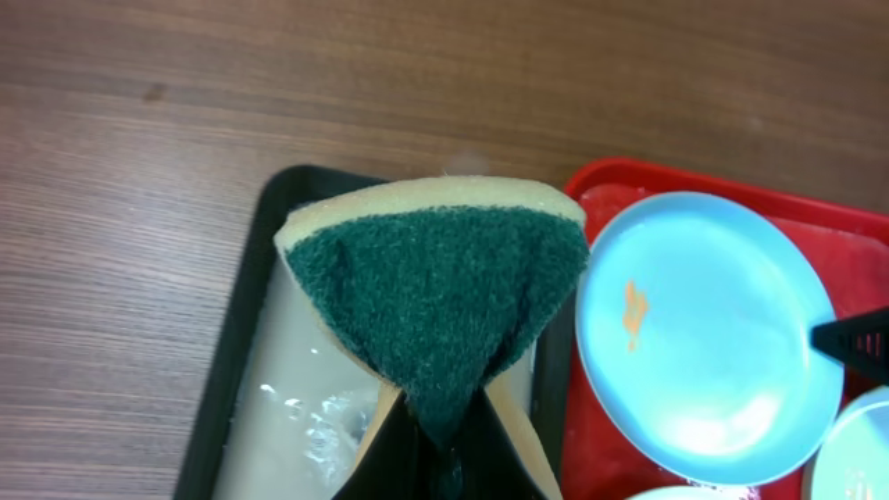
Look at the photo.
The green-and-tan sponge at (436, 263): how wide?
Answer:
4.1 cm.
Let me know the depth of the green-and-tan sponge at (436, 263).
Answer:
7.3 cm.
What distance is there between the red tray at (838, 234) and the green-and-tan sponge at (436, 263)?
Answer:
40.3 cm.
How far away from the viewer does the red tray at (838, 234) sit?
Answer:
34.1 cm.
